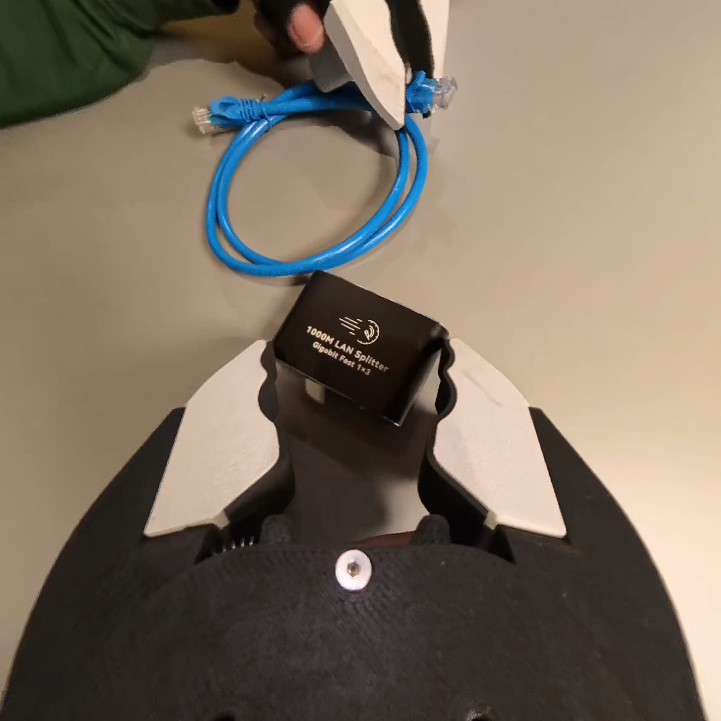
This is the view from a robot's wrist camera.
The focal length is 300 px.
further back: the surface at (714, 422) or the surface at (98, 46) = surface at (98, 46)
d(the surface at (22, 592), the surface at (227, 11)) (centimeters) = 36.1
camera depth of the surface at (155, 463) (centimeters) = 7.2
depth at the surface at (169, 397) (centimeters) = 16.8
